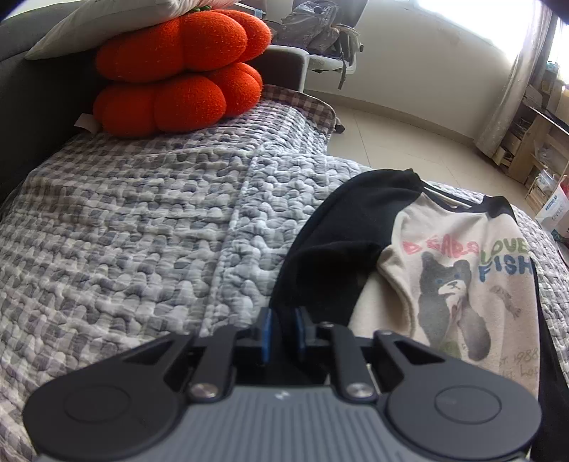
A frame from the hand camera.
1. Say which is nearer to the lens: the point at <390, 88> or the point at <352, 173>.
The point at <352, 173>, I think.
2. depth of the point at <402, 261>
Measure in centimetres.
It's roughly 19.3 centimeters from the lens.
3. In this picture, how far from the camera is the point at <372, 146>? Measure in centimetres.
Close to 146.2 centimeters.
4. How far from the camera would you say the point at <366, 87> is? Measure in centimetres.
Estimated at 184.5 centimeters.
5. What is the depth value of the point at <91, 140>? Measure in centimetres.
Somewhere near 40.8 centimeters.
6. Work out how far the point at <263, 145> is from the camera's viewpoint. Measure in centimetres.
Maybe 39.1 centimeters.
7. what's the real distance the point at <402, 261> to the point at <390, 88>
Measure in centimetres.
Somewhere around 226.7 centimeters.
